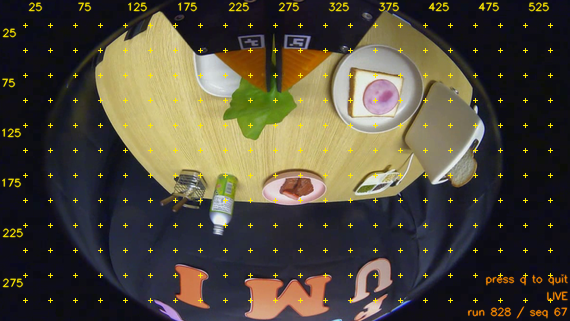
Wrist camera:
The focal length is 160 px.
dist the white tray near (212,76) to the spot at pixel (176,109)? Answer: 12.3 centimetres
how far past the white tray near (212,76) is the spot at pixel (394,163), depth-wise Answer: 24.6 centimetres
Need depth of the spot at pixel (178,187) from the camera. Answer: 38.9 centimetres
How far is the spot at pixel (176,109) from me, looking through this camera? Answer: 24.4 centimetres
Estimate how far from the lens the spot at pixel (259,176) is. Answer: 47.4 centimetres
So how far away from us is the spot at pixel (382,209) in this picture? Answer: 83.1 centimetres
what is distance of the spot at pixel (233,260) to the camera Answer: 49.7 centimetres
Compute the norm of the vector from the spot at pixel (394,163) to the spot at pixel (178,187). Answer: 70.1 centimetres
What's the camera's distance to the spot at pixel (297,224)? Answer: 67.2 centimetres
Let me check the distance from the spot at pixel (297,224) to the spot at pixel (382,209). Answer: 59.3 centimetres
